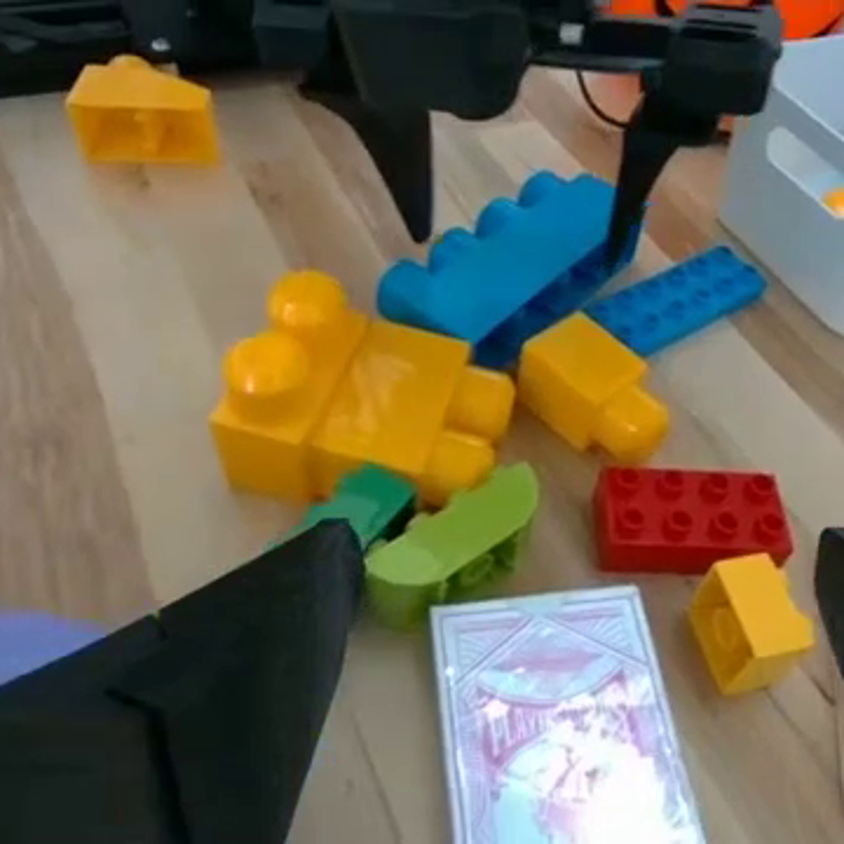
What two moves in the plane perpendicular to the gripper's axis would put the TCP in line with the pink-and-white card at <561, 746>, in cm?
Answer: 0.1 cm to the right, then 10.0 cm down.
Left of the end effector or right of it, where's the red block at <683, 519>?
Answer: Right.
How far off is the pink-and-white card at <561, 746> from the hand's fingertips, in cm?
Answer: 12.2 cm.
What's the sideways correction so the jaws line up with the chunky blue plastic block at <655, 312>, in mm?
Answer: 49 mm to the right.
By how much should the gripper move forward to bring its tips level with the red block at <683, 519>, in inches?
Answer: 5.4 in.
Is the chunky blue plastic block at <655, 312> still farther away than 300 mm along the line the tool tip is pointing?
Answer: No.
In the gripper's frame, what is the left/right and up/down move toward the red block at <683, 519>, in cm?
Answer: 4.5 cm to the right, then 6.5 cm down.
